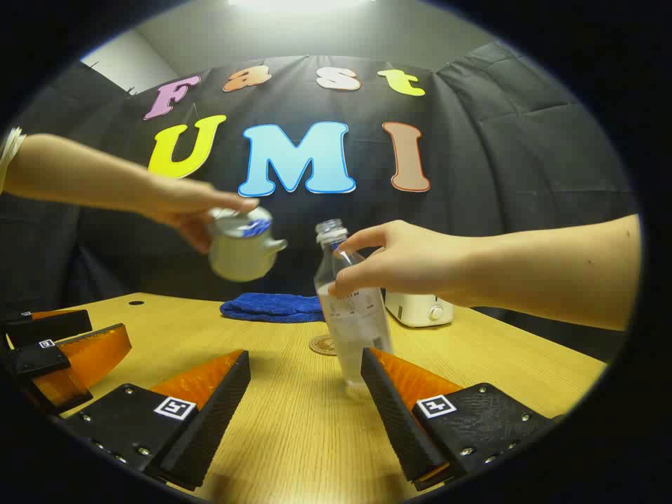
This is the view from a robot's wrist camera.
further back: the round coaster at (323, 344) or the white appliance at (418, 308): white appliance
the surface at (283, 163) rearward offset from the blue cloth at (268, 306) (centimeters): 13.4
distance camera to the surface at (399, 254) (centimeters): 13.8
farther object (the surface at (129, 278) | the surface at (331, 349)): surface at (129, 278)
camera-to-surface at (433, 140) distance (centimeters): 67.8
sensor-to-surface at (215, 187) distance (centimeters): 59.3
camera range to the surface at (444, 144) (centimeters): 67.8
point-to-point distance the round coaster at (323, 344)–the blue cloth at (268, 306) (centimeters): 19.6
